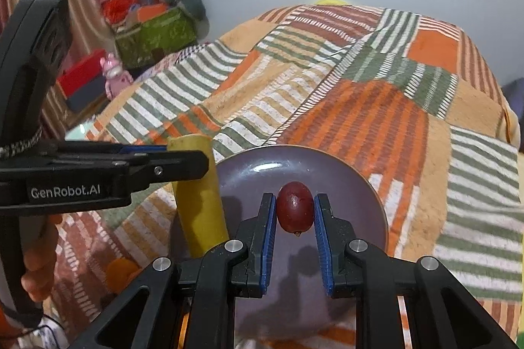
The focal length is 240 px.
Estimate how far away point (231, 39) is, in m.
0.463
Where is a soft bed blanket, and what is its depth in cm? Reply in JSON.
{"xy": [394, 92], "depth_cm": 33.3}
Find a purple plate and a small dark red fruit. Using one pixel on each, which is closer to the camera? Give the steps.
Purple plate: pixel (295, 308), depth ≈ 14.3 cm
Small dark red fruit: pixel (293, 202), depth ≈ 11.0 cm
Depths: 11.0 < 14.3
Closer to the camera: small dark red fruit
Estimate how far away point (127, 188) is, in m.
0.074
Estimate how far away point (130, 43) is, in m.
1.144
